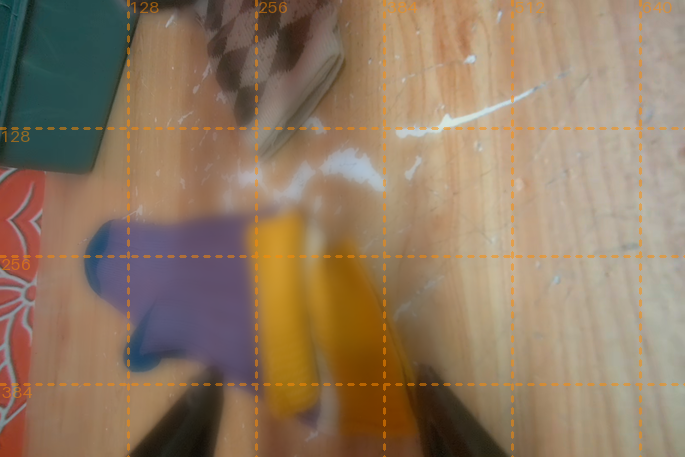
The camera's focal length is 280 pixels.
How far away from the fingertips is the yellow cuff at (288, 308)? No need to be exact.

That's about 4 centimeters.

